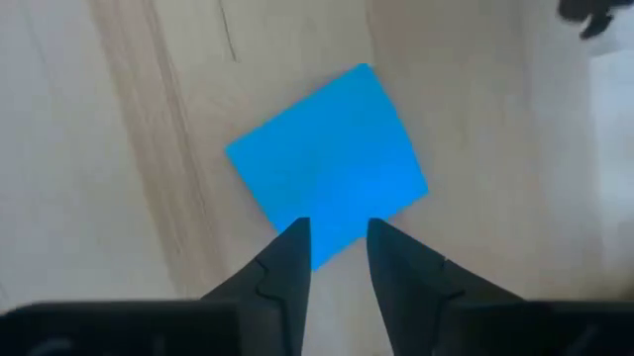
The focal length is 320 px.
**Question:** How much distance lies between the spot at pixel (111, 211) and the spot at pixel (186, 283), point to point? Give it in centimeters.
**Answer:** 4.7 centimeters

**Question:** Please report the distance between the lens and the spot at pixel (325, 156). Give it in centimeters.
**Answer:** 15.0 centimeters

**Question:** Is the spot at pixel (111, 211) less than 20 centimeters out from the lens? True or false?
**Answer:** true

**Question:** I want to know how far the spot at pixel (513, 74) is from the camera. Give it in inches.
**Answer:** 7.1 inches

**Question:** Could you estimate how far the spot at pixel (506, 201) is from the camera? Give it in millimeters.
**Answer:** 186 millimeters

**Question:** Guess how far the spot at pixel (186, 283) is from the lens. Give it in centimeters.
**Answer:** 15.0 centimeters

